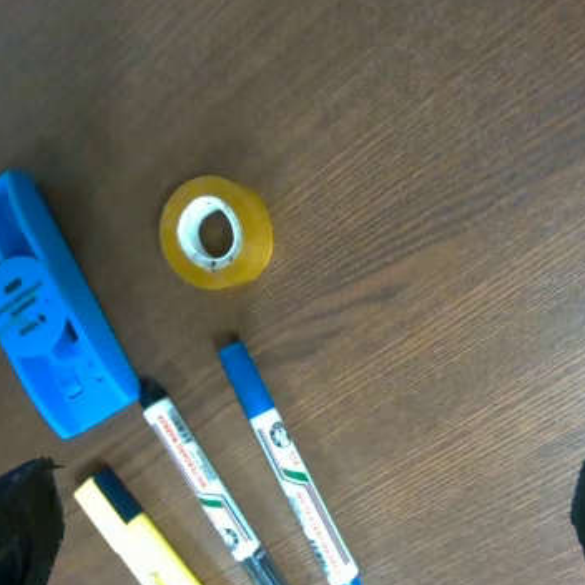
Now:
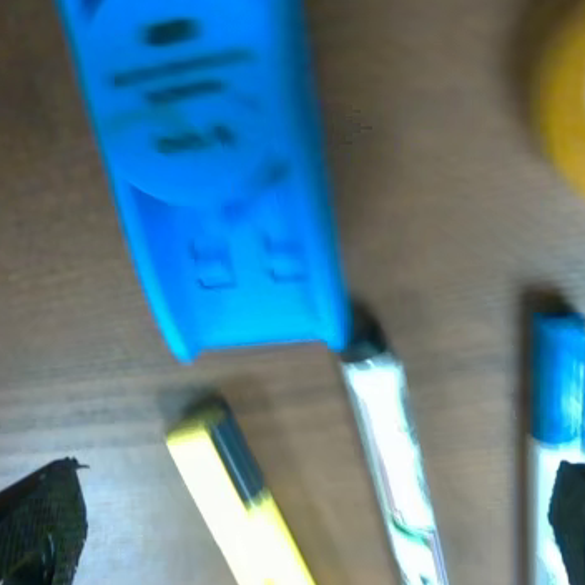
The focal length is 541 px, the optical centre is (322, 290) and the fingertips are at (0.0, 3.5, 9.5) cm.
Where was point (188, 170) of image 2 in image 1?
[35, 339]
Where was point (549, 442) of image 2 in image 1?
[254, 417]
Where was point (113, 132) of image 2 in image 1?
[2, 335]
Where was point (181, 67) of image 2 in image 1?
[19, 297]
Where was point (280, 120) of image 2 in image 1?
[60, 304]
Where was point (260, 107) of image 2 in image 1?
[51, 301]
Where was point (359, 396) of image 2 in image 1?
[153, 423]
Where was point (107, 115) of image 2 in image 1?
out of view
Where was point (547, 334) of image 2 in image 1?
[223, 357]
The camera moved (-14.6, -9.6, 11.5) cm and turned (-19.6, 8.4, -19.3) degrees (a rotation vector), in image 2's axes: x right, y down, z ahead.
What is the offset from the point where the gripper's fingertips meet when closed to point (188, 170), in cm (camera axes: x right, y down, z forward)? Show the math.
Match in image 1: (35, 339)
Lens distortion: small
Without the rotation = (35, 339) rotated by (19.6, -8.4, 19.3) degrees = (-65, 18)
Disparity in x = -65 − 188 = -253 px
Pixels from centre = -65 − 322 = -387 px
Depth = (focal length × move right − pixels from centre × move ahead) ÷ disparity = (541 × (-14.6) − (-387) × 11.5) ÷ (-253) = (-7898.6 − (-4450.5)) ÷ (-253) = -3448.1 ÷ (-253) = 13.6 cm
Right of the camera = (x − centre x) × depth ÷ focal length = (188 − 322) × 13.6 ÷ 541 = -3.4 cm
Down from the camera = (y − centre y) × depth ÷ focal length = (170 − 290) × 13.6 ÷ 541 = -3.0 cm
Offset = (right, down, depth) − fingertips = (-3.4, -3.0, 13.6) − (0.0, 3.5, 9.5) = (-3.4, -6.5, 4.1) cm
Would closing now pinch that exact spot? no
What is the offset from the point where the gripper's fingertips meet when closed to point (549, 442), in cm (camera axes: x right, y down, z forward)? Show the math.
Match in image 1: (254, 417)
Lens distortion: small
Without the rotation = (254, 417) rotated by (19.6, -8.4, 19.3) degrees = (166, 190)
Disparity in x = 166 − 549 = -383 px
Pixels from centre = 166 − 322 = -156 px
Depth = (focal length × move right − pixels from centre × move ahead) ÷ disparity = (541 × (-14.6) − (-156) × 11.5) ÷ (-383) = (-7898.6 − (-1794)) ÷ (-383) = -6104.6 ÷ (-383) = 15.9 cm
Right of the camera = (x − centre x) × depth ÷ focal length = (549 − 322) × 15.9 ÷ 541 = 6.7 cm
Down from the camera = (y − centre y) × depth ÷ focal length = (442 − 290) × 15.9 ÷ 541 = 4.5 cm
Offset = (right, down, depth) − fingertips = (6.7, 4.5, 15.9) − (0.0, 3.5, 9.5) = (6.7, 1.0, 6.4) cm
Would closing now pinch that exact spot? no
